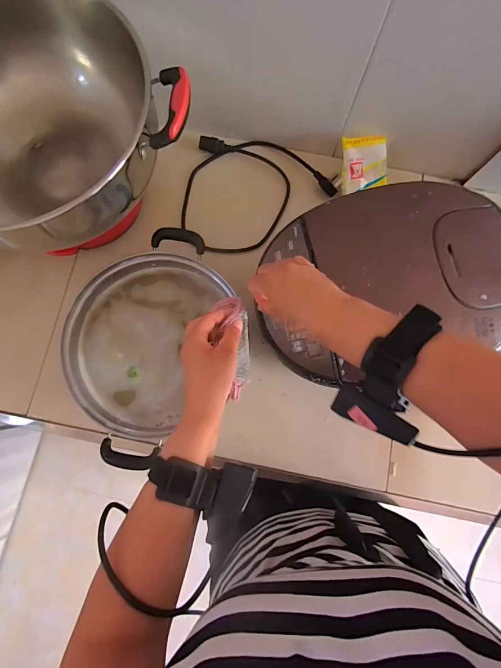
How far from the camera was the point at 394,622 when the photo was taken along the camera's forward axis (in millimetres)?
174

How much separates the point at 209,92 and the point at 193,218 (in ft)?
0.708

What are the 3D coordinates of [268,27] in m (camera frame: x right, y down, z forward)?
(0.028, -0.461, 0.474)

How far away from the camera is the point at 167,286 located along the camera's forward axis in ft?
1.641

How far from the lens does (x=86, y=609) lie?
24.3cm

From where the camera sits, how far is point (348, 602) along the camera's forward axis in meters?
0.188

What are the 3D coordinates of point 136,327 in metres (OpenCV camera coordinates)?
(-0.177, -0.010, 0.490)

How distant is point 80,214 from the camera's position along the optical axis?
1.451 feet

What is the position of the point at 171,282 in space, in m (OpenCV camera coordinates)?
(-0.126, -0.082, 0.500)

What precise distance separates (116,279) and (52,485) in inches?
45.20

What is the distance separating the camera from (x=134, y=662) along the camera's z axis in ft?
0.747

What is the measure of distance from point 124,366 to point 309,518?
1.121ft

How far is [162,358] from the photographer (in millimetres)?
485

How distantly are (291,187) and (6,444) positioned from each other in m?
1.166

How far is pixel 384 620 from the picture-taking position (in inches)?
6.90

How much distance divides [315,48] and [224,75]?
6.04 inches

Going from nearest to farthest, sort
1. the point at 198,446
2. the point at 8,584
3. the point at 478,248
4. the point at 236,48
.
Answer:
the point at 198,446 < the point at 478,248 < the point at 236,48 < the point at 8,584

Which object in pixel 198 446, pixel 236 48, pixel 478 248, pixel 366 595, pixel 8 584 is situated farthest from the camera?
pixel 8 584

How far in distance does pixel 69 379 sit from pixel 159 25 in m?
0.539

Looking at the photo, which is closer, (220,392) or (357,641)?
(357,641)

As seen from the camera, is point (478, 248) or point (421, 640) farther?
point (478, 248)

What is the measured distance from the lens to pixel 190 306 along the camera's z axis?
19.62 inches
